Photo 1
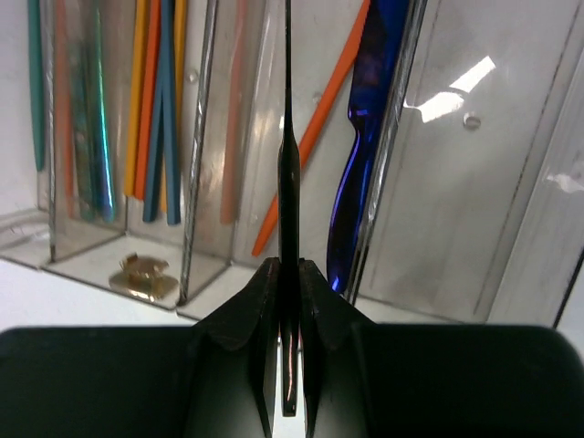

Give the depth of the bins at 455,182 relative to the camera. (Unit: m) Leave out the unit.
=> 0.188
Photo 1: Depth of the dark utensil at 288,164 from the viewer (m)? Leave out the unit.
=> 0.115
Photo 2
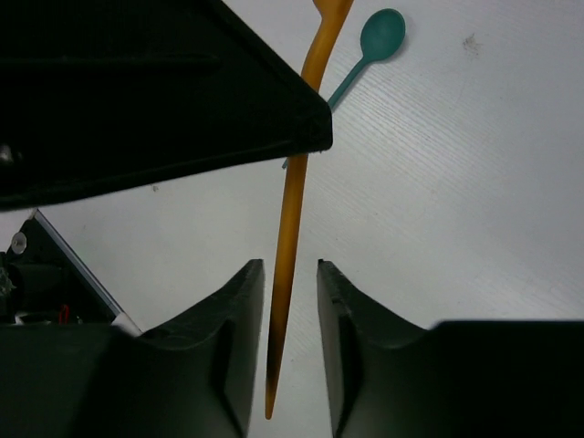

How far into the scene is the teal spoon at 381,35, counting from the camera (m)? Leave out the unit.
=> 0.327
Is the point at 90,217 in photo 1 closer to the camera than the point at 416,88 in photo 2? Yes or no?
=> yes
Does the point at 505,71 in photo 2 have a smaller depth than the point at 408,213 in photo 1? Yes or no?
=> no
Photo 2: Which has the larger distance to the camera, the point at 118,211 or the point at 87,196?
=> point at 118,211
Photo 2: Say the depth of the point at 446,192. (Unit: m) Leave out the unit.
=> 0.312
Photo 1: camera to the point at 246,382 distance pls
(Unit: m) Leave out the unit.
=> 0.060
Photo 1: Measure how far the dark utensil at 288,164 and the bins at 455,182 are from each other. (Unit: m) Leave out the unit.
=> 0.114
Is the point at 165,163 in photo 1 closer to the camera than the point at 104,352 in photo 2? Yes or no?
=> no
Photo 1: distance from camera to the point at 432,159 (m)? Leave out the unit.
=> 0.188
